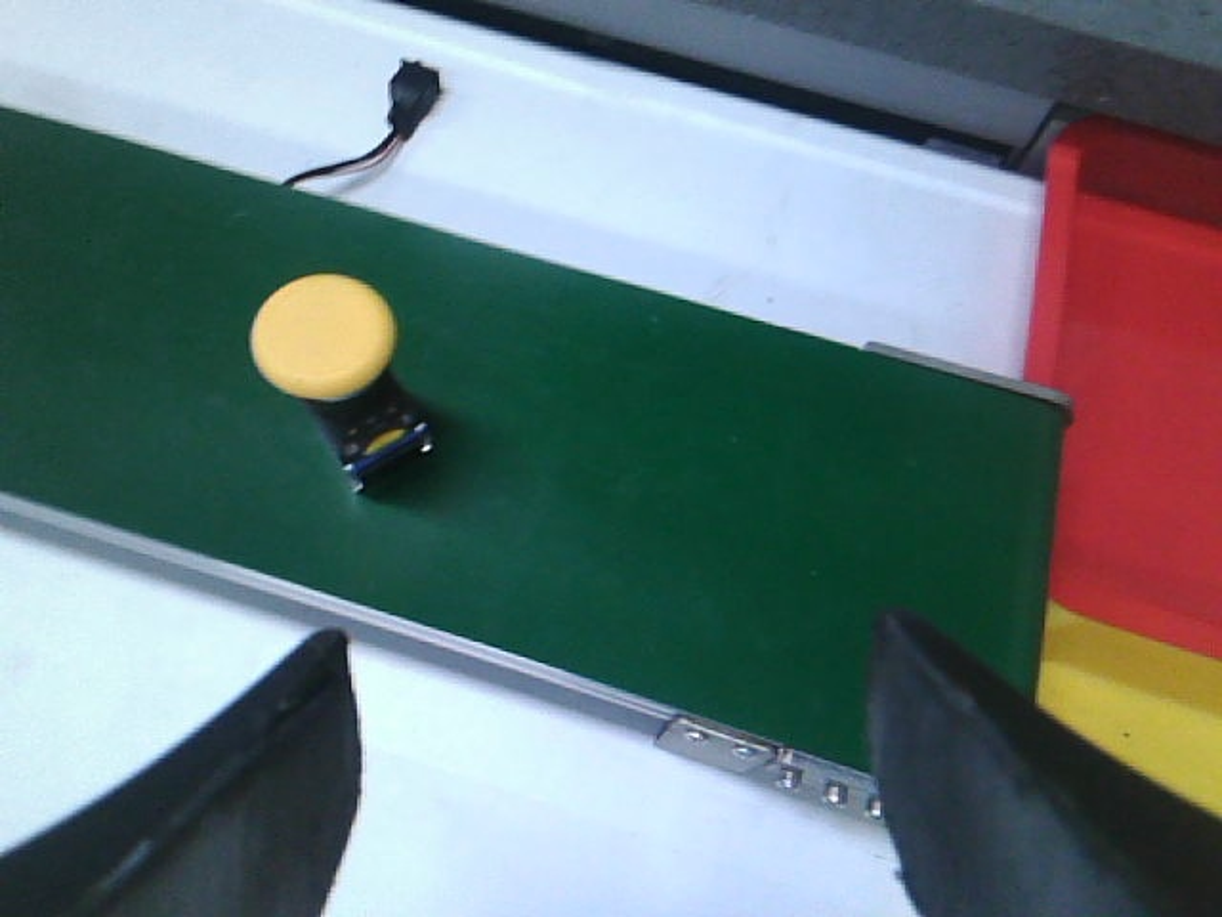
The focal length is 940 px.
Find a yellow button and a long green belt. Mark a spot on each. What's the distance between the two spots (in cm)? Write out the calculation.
Yellow button: pixel (325, 329), depth: about 26.7 cm
Long green belt: pixel (673, 501), depth: about 32.0 cm
Offset across the image: about 11.5 cm
Depth offset = 32.0 - 26.7 = 5.3 cm
Straight-line distance = sqrt(offset across the image^2 + depth offset^2) = sqrt(11.5^2 + 5.3^2) = 12.7 cm
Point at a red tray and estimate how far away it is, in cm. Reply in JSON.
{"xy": [1127, 319], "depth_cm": 43.8}
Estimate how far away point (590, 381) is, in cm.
33.6
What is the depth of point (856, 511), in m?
0.323
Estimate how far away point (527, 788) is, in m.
0.346
